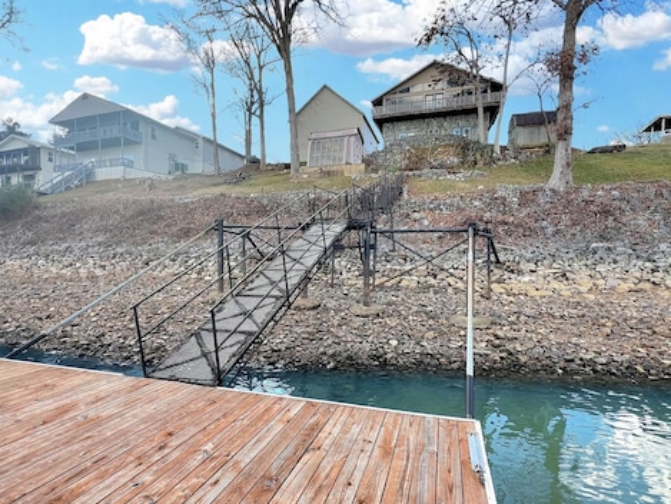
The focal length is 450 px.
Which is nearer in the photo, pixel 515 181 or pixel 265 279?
pixel 265 279

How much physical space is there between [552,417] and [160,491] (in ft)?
20.1

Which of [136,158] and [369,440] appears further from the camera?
[136,158]

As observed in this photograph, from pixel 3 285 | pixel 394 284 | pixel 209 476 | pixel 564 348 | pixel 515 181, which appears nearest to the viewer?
pixel 209 476

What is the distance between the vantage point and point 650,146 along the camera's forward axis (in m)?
37.0

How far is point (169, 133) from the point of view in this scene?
46.9m

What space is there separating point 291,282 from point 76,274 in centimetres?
1196

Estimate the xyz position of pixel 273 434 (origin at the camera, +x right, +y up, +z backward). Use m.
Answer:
(-0.48, -1.43, -3.45)

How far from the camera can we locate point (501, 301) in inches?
455

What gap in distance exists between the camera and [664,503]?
15.6 ft

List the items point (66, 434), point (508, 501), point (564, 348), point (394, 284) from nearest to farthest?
point (66, 434)
point (508, 501)
point (564, 348)
point (394, 284)

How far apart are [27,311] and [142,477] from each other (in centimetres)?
1247

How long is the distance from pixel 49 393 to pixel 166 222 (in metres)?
17.6

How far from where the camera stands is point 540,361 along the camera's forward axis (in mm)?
8469

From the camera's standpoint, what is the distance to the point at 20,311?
12683 millimetres

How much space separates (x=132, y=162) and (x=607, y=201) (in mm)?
37942

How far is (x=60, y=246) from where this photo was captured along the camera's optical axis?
19.9 meters

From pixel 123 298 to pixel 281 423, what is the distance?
448 inches

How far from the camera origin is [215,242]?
1771 centimetres

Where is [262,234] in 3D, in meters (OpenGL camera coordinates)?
(-2.94, 0.70, -17.95)

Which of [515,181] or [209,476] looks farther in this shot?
[515,181]

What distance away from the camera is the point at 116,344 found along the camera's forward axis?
10.00 m

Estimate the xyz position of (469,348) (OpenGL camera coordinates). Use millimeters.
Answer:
(1365, -987, -4560)
